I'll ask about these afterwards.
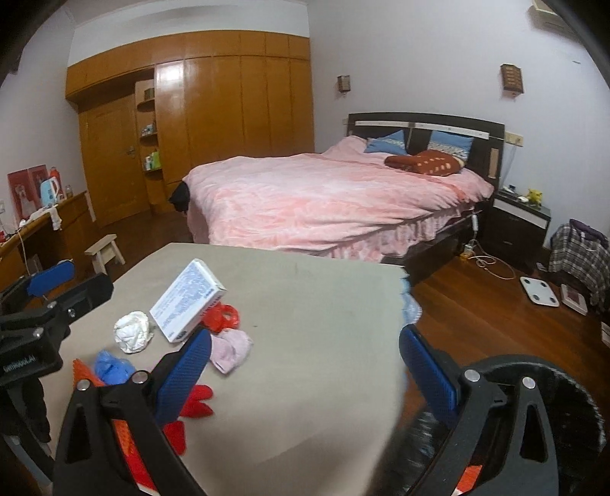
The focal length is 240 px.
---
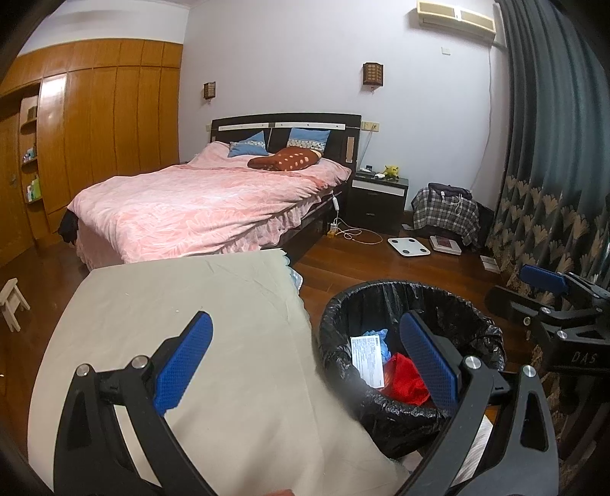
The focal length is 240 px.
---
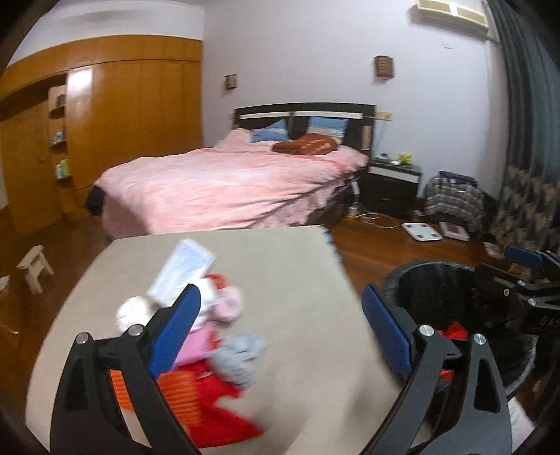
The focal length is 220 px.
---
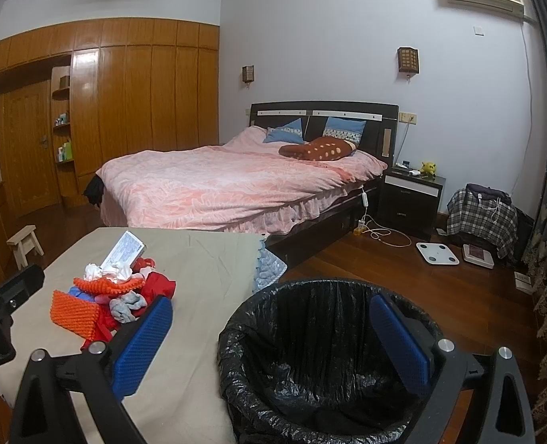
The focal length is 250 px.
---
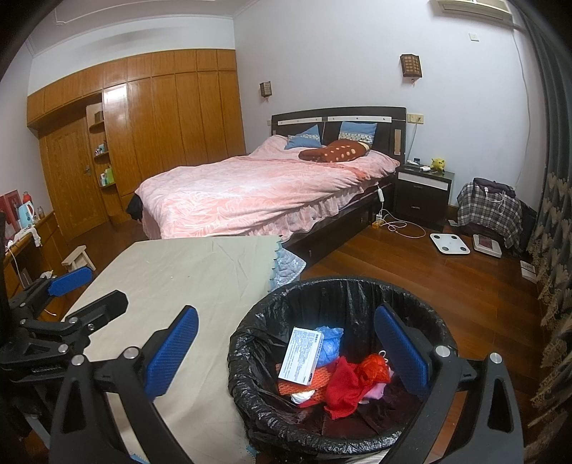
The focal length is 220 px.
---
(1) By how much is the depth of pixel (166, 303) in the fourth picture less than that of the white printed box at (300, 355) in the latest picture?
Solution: 0.24m
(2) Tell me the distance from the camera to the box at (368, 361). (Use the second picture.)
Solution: 0.38m
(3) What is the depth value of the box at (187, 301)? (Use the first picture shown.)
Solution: 0.26m
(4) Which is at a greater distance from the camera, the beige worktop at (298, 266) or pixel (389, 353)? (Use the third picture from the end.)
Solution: The beige worktop at (298, 266)
